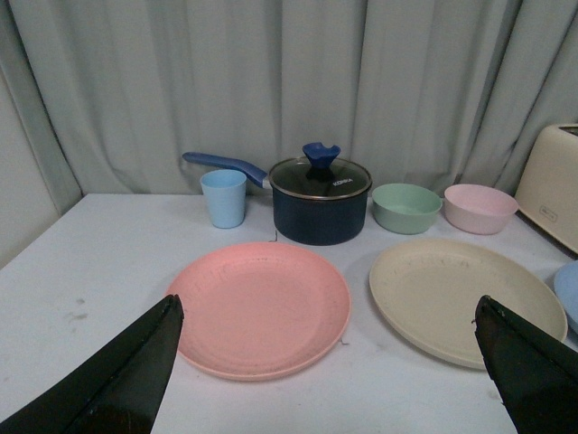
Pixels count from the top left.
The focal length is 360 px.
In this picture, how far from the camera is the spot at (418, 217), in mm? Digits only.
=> 583
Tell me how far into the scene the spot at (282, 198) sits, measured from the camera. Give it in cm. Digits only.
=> 56.3
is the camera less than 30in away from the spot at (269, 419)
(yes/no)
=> yes
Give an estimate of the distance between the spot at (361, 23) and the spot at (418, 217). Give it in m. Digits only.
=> 0.309
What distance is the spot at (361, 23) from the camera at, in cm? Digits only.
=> 53.6
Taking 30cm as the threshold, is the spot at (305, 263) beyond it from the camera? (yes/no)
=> yes
